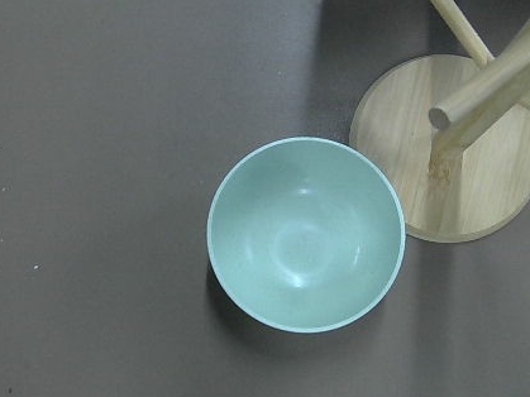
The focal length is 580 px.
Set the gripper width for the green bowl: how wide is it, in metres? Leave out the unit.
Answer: 0.133
